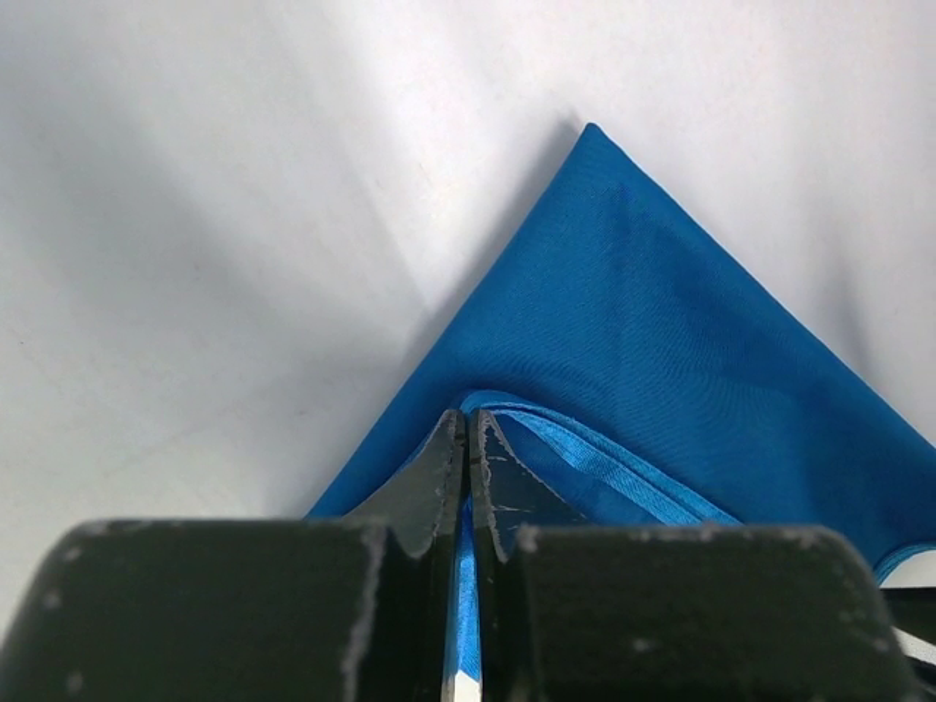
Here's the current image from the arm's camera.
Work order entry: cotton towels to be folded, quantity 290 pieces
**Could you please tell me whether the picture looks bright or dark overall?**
Bright overall

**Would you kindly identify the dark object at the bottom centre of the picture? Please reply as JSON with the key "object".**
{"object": "gripper"}

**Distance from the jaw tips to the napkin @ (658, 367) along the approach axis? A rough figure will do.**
Approximately 4 cm

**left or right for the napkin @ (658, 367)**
Right

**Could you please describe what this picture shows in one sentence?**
A dark two-fingered gripper is pinching a folded piece of blue cloth that lies on a whitish surface.

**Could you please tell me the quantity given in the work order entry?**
290 pieces

